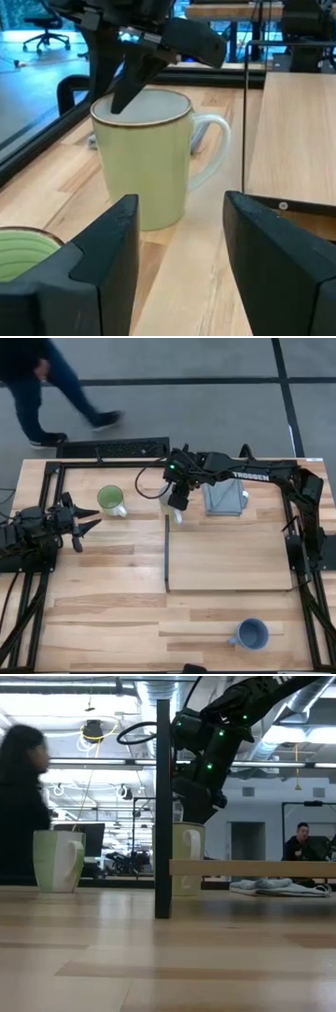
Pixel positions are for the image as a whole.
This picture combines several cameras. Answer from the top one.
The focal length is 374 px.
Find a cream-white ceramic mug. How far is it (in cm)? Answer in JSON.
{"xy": [144, 158], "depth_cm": 32.4}
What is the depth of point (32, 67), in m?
4.47
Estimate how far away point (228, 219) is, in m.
0.10
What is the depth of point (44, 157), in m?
0.53
